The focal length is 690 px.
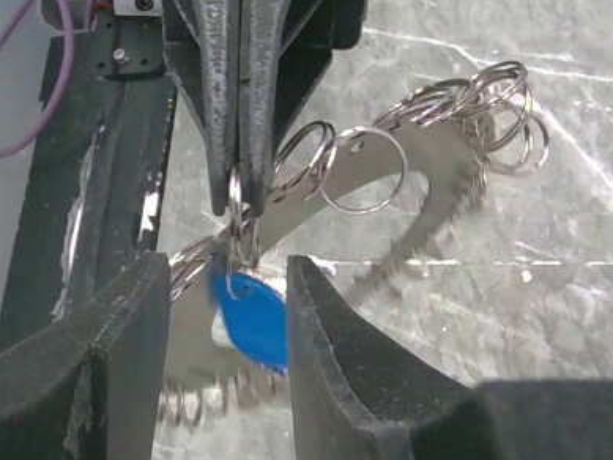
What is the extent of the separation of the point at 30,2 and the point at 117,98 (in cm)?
15.2

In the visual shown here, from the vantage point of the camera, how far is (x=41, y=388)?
0.247 feet

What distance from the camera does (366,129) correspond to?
1.579 feet

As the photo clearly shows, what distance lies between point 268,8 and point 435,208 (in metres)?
0.333

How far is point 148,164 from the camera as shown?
52.5cm

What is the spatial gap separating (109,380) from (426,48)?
0.465 metres

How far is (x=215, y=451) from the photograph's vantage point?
0.447 m

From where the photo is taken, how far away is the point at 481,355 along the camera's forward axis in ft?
1.422

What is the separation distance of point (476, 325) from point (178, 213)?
224 millimetres

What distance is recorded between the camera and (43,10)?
0.594 metres

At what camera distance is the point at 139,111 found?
54.2 centimetres

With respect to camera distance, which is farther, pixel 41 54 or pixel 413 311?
pixel 41 54

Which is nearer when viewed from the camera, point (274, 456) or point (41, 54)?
point (274, 456)

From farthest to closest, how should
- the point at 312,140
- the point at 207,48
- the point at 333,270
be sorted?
the point at 312,140, the point at 333,270, the point at 207,48

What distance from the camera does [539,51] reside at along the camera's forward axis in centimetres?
48.9

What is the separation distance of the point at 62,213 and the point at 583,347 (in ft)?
1.239

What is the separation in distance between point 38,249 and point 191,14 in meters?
0.393

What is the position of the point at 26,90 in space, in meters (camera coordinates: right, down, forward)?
(-0.246, -0.122, 0.572)

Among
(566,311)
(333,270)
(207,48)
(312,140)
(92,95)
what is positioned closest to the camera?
(207,48)

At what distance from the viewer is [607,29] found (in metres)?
0.483

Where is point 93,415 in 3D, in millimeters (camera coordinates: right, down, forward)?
(-25, 21, 78)

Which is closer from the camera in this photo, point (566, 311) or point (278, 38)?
point (278, 38)

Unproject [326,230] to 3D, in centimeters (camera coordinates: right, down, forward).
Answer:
(1.3, 0.0, 47.9)
